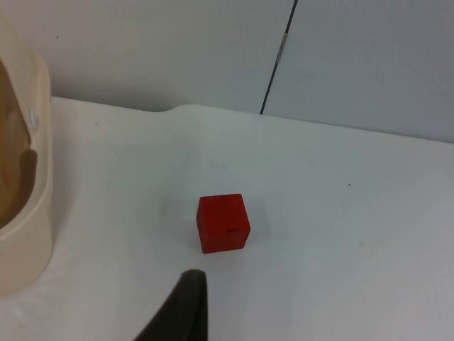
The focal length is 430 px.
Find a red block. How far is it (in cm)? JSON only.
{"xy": [223, 224], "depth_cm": 47.6}
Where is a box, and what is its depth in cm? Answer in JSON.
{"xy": [25, 213], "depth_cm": 35.3}
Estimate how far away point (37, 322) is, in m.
0.434
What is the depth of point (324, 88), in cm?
61.0
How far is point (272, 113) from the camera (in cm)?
65.8
